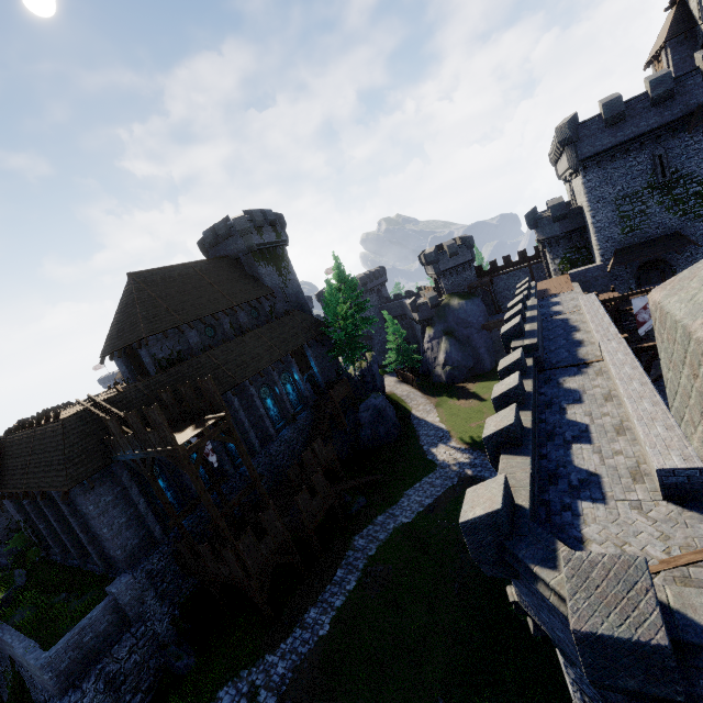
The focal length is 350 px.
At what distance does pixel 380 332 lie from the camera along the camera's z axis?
66.4m

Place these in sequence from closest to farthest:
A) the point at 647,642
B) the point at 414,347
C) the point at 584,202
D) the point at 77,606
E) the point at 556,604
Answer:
the point at 647,642, the point at 556,604, the point at 77,606, the point at 584,202, the point at 414,347

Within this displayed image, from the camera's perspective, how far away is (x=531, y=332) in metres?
20.5

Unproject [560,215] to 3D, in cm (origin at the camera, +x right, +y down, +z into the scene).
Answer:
(2147, -1392, 3606)

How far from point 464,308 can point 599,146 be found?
2246 centimetres

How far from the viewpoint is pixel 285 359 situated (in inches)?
1335

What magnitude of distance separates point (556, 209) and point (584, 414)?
2998 cm

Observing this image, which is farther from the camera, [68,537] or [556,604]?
[68,537]

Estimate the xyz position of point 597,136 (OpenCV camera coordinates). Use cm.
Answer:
(2060, -1802, 2950)

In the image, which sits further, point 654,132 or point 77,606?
point 654,132

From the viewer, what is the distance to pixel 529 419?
13.5 metres

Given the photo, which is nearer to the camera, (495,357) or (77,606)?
(77,606)

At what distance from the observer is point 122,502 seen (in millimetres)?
20156

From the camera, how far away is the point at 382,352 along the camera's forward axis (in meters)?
67.2

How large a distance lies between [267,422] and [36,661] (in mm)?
17570

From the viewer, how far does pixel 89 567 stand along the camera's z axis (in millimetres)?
21531

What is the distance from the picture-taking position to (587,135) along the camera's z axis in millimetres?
29750

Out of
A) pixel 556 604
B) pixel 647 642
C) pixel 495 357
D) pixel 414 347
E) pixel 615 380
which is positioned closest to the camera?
pixel 647 642

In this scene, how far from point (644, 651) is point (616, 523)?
4.33m

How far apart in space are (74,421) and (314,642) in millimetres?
17684

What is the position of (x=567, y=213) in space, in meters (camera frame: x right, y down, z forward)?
(21.99, -14.05, 35.81)

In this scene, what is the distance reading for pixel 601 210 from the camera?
103 feet

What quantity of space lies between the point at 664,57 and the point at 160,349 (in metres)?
55.0
